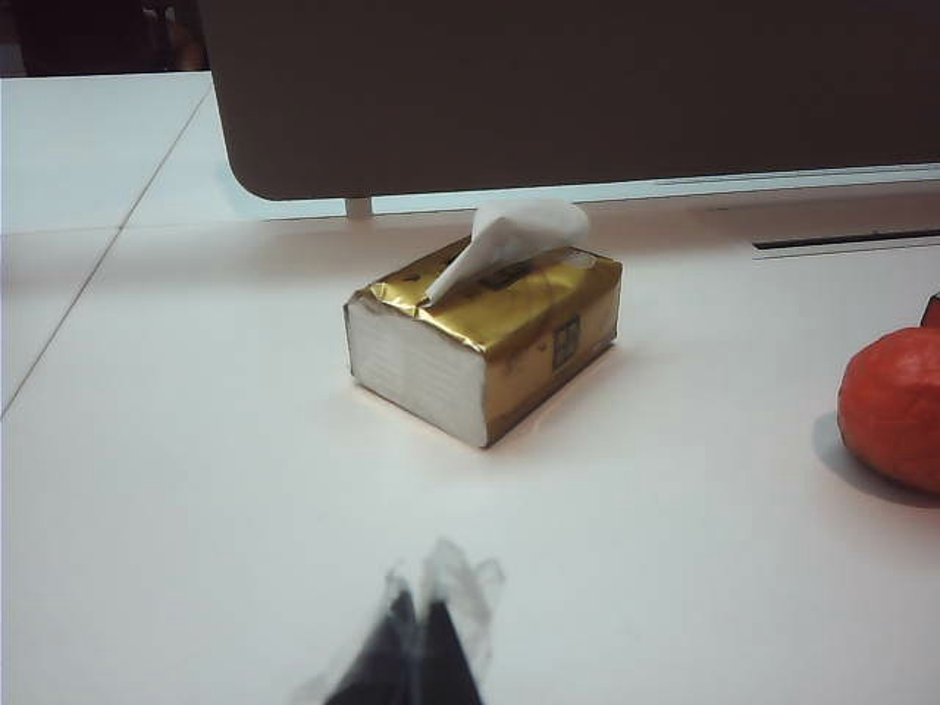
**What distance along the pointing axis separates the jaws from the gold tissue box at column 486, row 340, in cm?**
21.5 centimeters more.

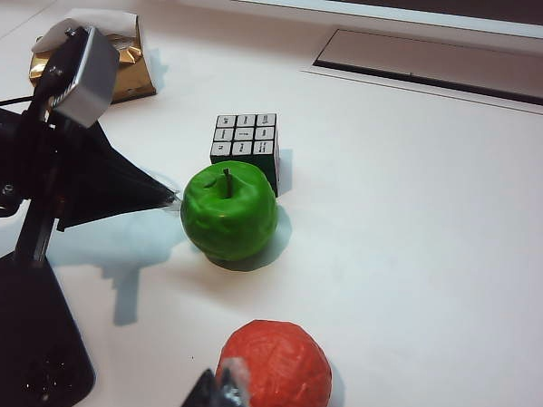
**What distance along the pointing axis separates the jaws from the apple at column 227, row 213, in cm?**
20.0 centimeters more.

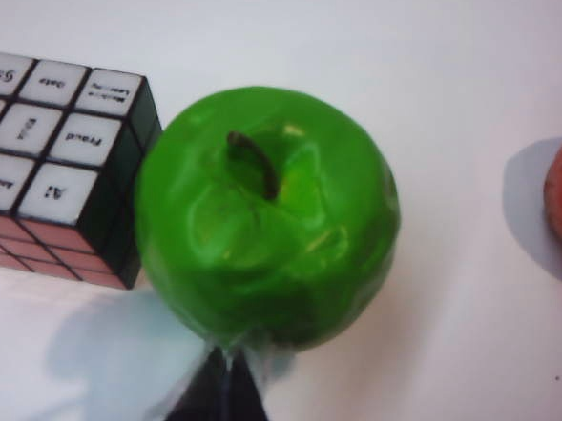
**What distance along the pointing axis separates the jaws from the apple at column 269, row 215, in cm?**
2.5 centimeters more.

